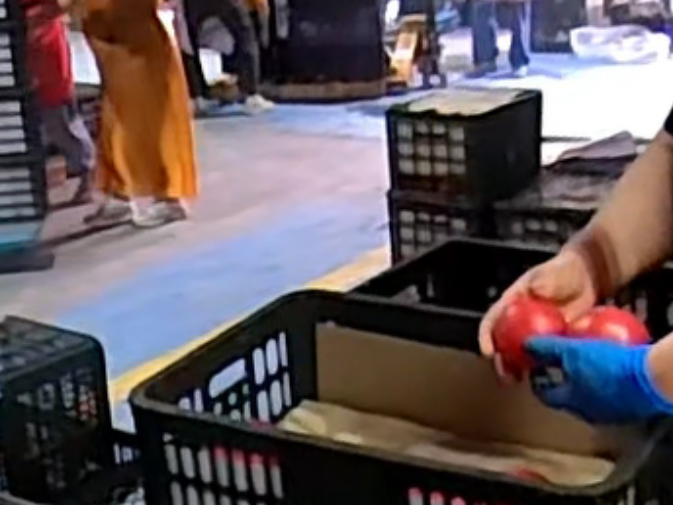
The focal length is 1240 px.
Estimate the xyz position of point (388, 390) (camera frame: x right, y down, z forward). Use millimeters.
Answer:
(59, 156, 1400)

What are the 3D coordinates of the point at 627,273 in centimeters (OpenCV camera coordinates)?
(28.8, 2.0, 122.9)

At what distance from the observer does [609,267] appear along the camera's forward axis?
3.950ft

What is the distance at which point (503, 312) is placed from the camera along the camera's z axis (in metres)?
1.140

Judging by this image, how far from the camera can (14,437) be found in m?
2.534

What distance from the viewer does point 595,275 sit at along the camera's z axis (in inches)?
47.11

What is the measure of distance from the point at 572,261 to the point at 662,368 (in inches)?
7.71

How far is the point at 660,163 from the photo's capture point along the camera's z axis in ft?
4.158

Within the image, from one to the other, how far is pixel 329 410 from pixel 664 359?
471mm

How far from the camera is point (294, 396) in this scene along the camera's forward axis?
139.4cm

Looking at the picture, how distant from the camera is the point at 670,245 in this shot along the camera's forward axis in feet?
4.137

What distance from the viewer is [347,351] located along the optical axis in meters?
1.406

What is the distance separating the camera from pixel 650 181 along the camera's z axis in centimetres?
126.5

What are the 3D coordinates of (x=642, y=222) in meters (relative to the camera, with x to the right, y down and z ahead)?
(0.310, -0.031, 1.255)
